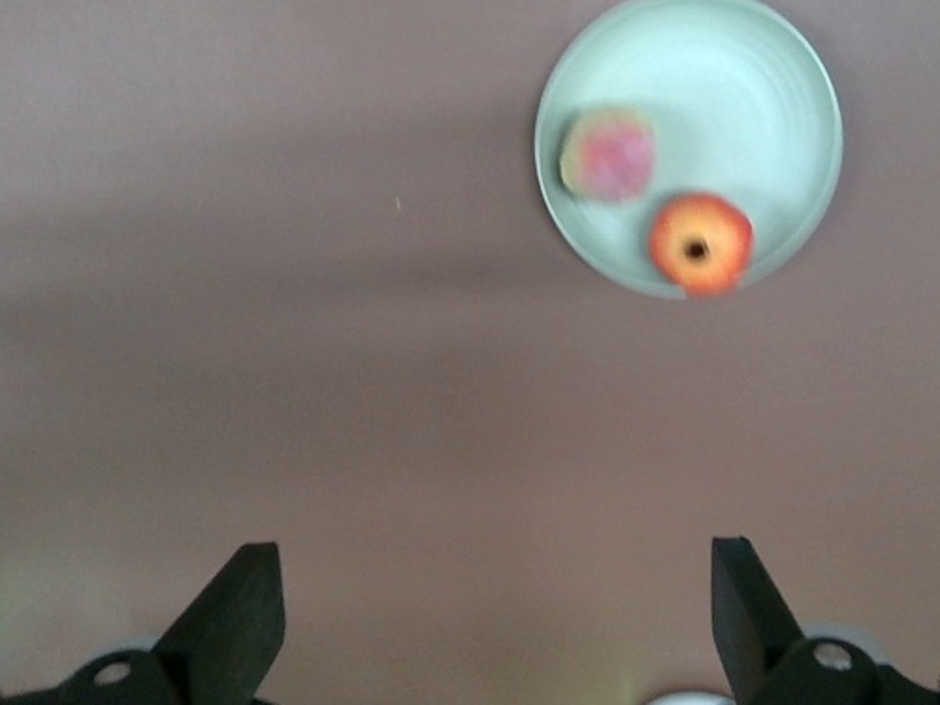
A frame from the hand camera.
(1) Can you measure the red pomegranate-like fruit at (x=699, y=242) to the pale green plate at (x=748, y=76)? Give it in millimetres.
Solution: 129 millimeters
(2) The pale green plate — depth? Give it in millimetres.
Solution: 545 millimeters
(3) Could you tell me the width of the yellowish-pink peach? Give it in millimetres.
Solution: 71 millimeters
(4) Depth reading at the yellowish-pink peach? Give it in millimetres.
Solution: 546 millimeters
